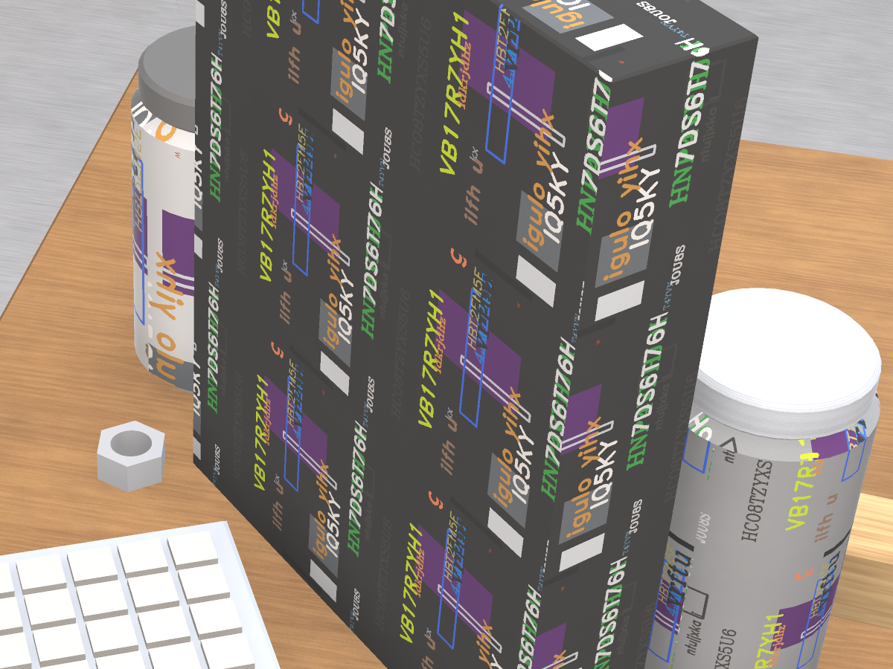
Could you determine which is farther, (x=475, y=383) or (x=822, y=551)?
(x=822, y=551)

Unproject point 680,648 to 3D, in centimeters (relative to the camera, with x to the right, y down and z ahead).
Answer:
(8.3, 11.2, 75.1)

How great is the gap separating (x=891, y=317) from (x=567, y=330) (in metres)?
0.411

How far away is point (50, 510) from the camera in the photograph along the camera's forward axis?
836 mm

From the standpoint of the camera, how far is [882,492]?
0.884 meters

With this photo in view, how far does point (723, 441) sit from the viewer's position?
697mm

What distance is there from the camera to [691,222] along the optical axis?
61.9cm

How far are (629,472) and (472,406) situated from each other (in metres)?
0.054

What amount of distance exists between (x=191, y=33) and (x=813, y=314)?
29.0 centimetres

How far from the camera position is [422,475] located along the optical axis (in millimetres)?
713

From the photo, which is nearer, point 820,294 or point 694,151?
point 694,151

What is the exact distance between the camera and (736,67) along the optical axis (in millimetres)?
593

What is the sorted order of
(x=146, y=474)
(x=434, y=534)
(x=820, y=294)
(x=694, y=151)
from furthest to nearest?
(x=820, y=294) → (x=146, y=474) → (x=434, y=534) → (x=694, y=151)

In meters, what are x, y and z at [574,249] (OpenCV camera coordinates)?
(0.036, -0.024, 0.602)

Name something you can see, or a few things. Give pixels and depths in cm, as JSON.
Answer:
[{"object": "nut", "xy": [131, 456], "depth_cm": 86.6}]

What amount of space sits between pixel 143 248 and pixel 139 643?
18.4 centimetres

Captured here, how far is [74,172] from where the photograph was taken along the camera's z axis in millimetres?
2290

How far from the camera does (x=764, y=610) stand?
0.733 metres
